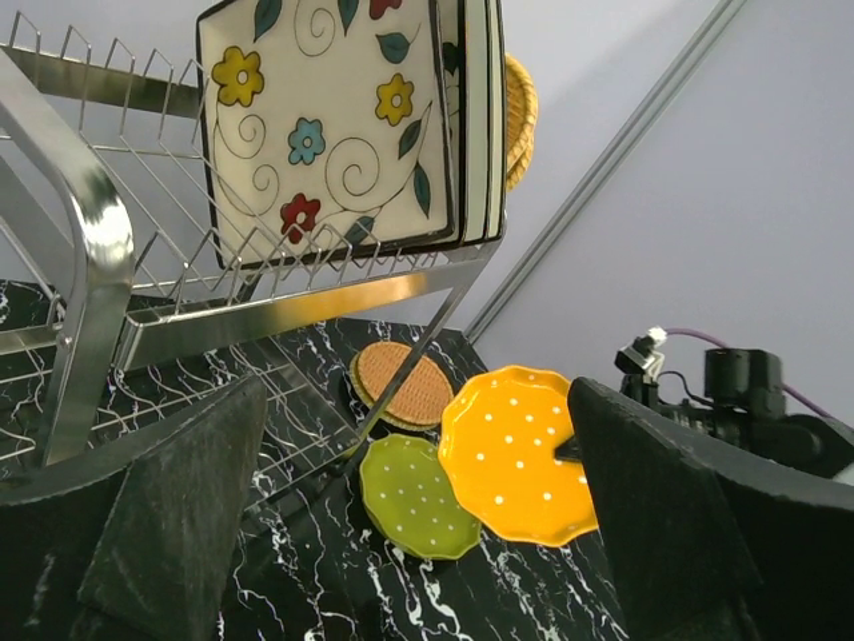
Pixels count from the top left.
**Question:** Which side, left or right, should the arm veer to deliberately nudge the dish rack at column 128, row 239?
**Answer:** left

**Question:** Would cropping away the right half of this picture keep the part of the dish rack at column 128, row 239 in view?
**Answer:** yes

